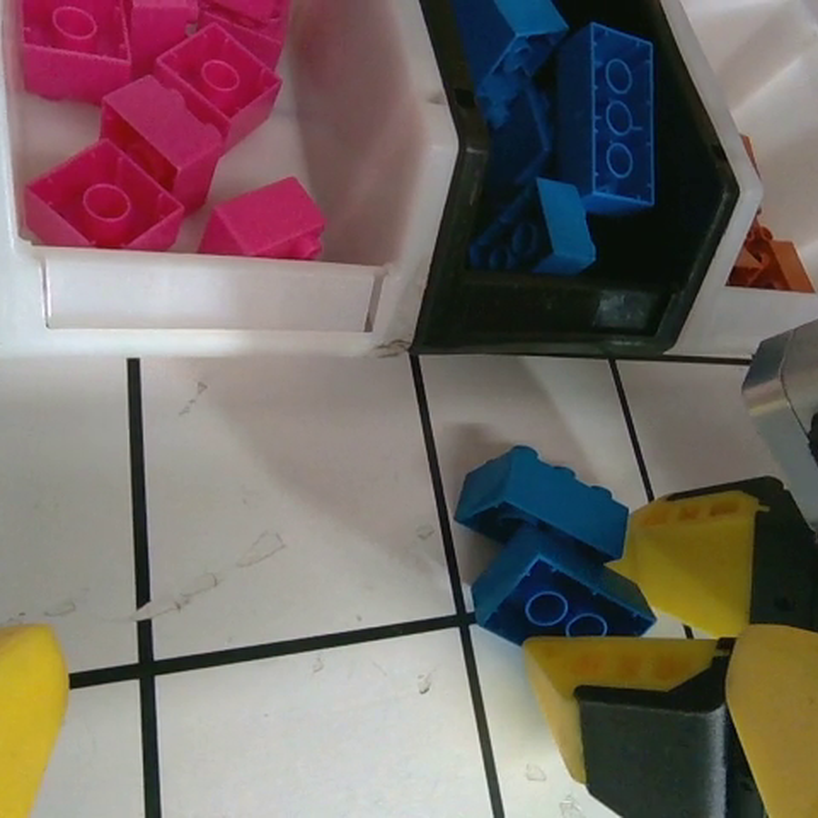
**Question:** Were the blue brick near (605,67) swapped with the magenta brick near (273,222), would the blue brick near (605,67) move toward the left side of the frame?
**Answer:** Yes

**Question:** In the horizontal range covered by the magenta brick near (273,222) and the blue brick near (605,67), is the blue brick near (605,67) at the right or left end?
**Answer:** Right

